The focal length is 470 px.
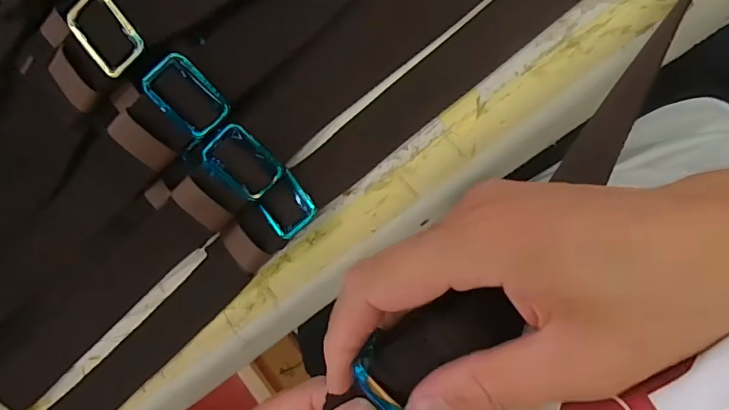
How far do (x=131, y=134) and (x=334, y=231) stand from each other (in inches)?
5.28

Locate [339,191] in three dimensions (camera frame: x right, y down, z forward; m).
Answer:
(-0.016, -0.009, 0.319)

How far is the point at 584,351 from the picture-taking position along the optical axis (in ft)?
0.474

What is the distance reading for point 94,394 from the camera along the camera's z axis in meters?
0.372

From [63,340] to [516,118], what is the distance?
1.199 feet

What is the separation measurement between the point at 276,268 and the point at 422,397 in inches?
6.83

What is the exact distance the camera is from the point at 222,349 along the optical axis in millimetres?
339

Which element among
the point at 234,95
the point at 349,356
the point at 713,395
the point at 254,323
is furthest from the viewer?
the point at 254,323

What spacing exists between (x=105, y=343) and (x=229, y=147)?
0.197 m

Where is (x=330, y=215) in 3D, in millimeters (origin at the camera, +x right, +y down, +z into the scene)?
(-22, 7, 317)

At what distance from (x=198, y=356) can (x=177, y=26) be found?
218 millimetres

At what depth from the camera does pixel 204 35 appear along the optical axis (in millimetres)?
286

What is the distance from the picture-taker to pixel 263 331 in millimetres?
337

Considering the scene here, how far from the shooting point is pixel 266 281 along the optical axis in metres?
0.329

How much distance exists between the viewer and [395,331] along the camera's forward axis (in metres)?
0.185

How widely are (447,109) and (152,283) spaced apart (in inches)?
9.59

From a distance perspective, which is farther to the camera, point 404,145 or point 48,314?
point 48,314

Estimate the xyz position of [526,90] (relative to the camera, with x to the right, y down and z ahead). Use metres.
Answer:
(0.100, -0.070, 0.285)

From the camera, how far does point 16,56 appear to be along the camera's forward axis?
0.348 m

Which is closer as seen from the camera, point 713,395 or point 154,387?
point 713,395

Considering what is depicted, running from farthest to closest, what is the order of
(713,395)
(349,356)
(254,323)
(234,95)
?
1. (254,323)
2. (234,95)
3. (349,356)
4. (713,395)

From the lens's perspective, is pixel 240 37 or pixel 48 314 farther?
pixel 48 314

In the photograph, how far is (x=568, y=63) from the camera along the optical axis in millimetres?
279
